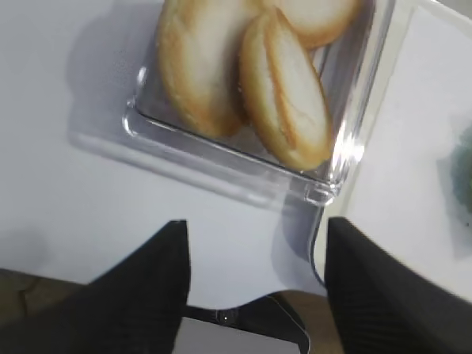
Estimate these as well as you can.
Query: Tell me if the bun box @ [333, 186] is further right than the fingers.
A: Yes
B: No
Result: A
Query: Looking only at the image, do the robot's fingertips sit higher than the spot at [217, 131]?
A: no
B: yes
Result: A
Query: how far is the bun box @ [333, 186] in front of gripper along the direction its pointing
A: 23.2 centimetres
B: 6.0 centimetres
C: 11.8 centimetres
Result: C
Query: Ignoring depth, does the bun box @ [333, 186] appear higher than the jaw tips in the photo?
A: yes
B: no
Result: A
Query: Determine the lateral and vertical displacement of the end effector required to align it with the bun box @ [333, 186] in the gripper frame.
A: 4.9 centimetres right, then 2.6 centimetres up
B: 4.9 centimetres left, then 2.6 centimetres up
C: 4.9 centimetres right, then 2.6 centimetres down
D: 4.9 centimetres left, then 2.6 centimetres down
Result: C
